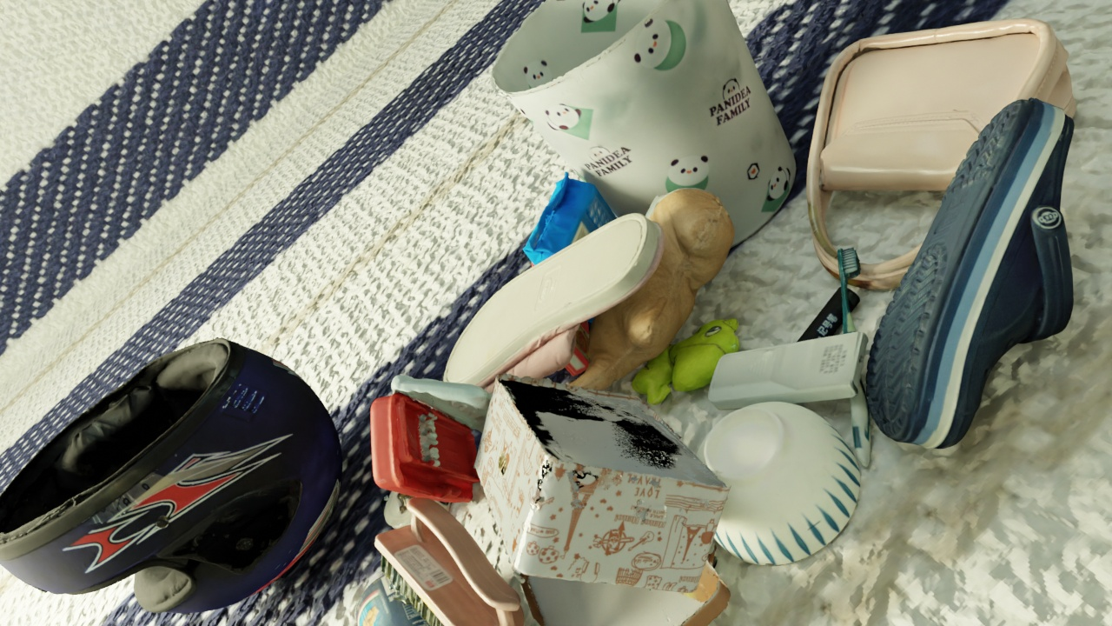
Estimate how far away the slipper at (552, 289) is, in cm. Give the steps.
Edge pixels: (445, 367), (662, 232)
Actual size across the view ≈ 22.5 cm
Apparent size = √((662 - 445)² + (367 - 232)²) = 256 px
Focal length ≈ 800 px
Depth = focal length · actual size / apparent size = 800 · 22.5 / 256 = 70.3 cm
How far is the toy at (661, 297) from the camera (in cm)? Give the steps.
Edge pixels: (708, 192), (603, 390)
Actual size across the view ≈ 19.9 cm
Apparent size = √((708 - 603)² + (390 - 192)²) = 224 px
Depth = focal length · actual size / apparent size = 800 · 19.9 / 224 = 71.1 cm
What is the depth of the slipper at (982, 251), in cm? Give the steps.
Edge pixels: (1070, 118), (904, 443)
Actual size across the view ≈ 24.6 cm
Apparent size = √((1070 - 904)² + (443 - 118)²) = 365 px
Depth = focal length · actual size / apparent size = 800 · 24.6 / 365 = 53.9 cm
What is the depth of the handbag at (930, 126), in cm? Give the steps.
Edge pixels: (818, 258), (1053, 30)
Actual size across the view ≈ 27.4 cm
Apparent size = √((1053 - 818)² + (258 - 30)²) = 327 px
Depth = focal length · actual size / apparent size = 800 · 27.4 / 327 = 67.0 cm
